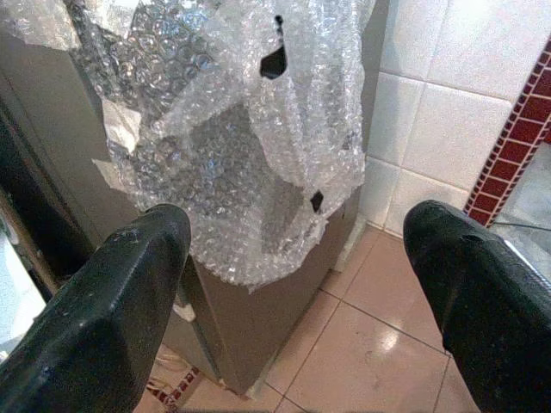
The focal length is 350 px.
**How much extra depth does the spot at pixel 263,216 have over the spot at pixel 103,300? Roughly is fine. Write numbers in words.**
Three hundred five millimetres.

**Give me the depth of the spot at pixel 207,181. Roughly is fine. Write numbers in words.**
Two hundred ninety-eight millimetres.

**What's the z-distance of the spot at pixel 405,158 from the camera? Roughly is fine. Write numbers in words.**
Nine hundred thirty-two millimetres.

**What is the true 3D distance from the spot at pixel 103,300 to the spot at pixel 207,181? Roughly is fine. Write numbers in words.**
Two hundred forty-four millimetres.

